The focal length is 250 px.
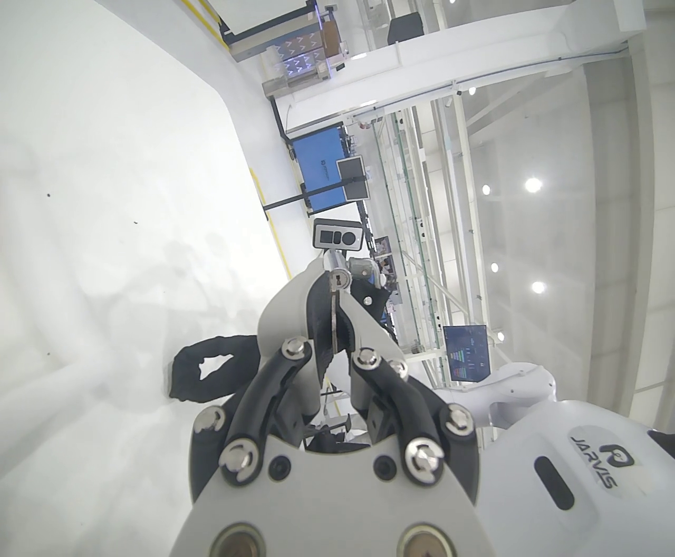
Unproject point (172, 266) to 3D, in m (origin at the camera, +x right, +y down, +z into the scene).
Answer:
(-0.201, -0.027, 0.313)

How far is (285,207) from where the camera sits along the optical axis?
3.589 meters

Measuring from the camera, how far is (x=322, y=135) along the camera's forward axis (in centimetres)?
392.0

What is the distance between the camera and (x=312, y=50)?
327.6cm

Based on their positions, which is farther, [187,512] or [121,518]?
[187,512]

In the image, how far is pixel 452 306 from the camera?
5834mm

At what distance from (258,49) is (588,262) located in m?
5.369

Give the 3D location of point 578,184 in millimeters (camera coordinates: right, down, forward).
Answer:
(3625, -1519, 3433)

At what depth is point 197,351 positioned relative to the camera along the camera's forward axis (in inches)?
10.78

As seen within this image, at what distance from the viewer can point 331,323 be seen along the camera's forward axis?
0.407ft

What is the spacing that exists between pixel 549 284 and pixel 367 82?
4.389 meters

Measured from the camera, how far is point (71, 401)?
17.4cm

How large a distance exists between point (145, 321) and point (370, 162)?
18.584 ft

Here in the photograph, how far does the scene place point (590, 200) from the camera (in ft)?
11.003

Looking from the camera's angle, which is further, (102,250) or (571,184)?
(571,184)

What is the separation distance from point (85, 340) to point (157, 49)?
45.7 cm

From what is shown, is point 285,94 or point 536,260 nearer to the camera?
point 285,94

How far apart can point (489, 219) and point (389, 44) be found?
3365 mm

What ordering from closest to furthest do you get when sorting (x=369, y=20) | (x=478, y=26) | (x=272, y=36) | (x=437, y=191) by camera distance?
(x=272, y=36) → (x=478, y=26) → (x=369, y=20) → (x=437, y=191)

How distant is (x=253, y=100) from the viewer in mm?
3189

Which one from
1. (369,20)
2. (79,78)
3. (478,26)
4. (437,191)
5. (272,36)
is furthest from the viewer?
(437,191)

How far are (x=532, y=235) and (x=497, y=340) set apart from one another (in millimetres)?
2219

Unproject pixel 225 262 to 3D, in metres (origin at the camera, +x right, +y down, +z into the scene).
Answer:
(-0.185, -0.045, 0.438)
